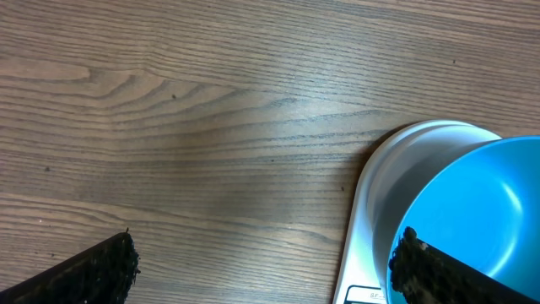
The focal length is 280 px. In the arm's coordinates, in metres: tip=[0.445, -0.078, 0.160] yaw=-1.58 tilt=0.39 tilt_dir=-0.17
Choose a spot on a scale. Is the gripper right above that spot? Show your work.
Scale: pixel (432, 138)
Spot straight below the gripper: (258, 175)
Gap right in the image: about 0.133 m
Gap up in the image: about 0.037 m
Image right, in the arm's axes = (cos(yaw), sin(yaw)) = (cos(-1.58), sin(-1.58)) = (-0.009, -1.000)
Image up, in the arm's axes = (-sin(yaw), cos(yaw)) = (1.000, -0.009)
Move = gap right * image right + gap up * image up = 0.133 * (-0.009, -1.000) + 0.037 * (1.000, -0.009) = (0.036, -0.133) m
New position = tip + move = (0.445, -0.078) + (0.036, -0.133) = (0.481, -0.211) m
Length of the move = sqrt(0.036^2 + (-0.133)^2) = 0.138 m
Lined up (within 0.02 m)? 0.138 >= 0.02, so no
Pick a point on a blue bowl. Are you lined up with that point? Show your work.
Blue bowl: pixel (473, 214)
Spot straight below the gripper: (258, 175)
Gap right in the image: about 0.180 m
Gap up in the image: about -0.026 m
Image right, in the arm's axes = (cos(yaw), sin(yaw)) = (cos(-1.58), sin(-1.58)) = (-0.009, -1.000)
Image up, in the arm's axes = (-sin(yaw), cos(yaw)) = (1.000, -0.009)
Move = gap right * image right + gap up * image up = 0.180 * (-0.009, -1.000) + (-0.026) * (1.000, -0.009) = (-0.028, -0.180) m
New position = tip + move = (0.445, -0.078) + (-0.028, -0.180) = (0.417, -0.258) m
Length of the move = sqrt((-0.028)^2 + (-0.180)^2) = 0.182 m
Lined up (within 0.02 m)? 0.182 >= 0.02, so no
